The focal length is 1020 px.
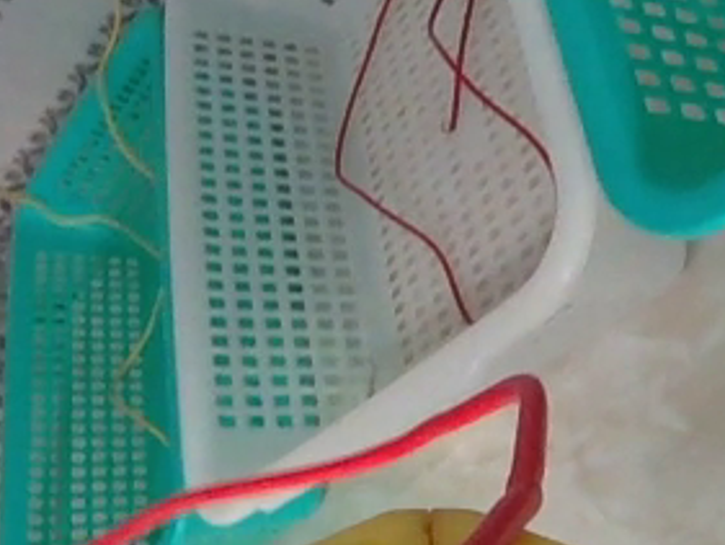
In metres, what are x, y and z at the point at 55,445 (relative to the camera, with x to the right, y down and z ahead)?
(-0.209, 0.117, 0.719)

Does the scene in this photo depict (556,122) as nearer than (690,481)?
Yes

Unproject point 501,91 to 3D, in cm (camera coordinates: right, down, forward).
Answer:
(6.8, -8.8, 48.7)

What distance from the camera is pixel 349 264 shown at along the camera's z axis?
554 millimetres

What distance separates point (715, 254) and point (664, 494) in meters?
0.092

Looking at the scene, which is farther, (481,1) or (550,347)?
(481,1)

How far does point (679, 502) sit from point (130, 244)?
1.778ft

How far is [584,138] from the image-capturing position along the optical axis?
30.0 centimetres

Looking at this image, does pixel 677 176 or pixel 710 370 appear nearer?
pixel 677 176

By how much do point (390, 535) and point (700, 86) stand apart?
10.17 inches

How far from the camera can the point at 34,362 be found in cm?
74.1

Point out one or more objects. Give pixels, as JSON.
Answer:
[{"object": "red wire", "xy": [519, 479]}]

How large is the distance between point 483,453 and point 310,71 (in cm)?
26.4

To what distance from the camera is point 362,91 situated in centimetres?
59.3

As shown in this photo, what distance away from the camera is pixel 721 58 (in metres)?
0.322

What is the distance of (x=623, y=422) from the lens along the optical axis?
1.327 feet

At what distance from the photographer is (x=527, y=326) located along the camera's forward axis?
308mm

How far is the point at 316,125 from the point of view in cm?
59.4
